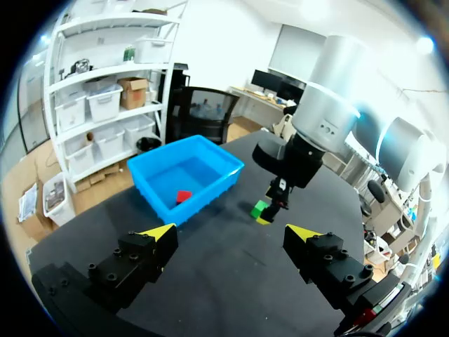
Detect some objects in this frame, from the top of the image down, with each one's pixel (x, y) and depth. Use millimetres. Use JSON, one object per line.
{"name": "black computer monitor", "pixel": [264, 80], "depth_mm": 2690}
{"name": "black computer monitor", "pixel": [286, 91], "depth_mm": 2563}
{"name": "brown cardboard box", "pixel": [132, 96], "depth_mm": 909}
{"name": "white desk", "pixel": [264, 111], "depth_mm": 3012}
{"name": "black mesh chair", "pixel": [206, 112], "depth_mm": 1123}
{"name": "white plastic storage box", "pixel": [136, 128], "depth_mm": 1140}
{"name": "white plastic storage box", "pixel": [109, 138], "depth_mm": 929}
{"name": "blue plastic bin", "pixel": [196, 164], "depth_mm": 422}
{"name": "red cube", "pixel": [182, 196], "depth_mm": 289}

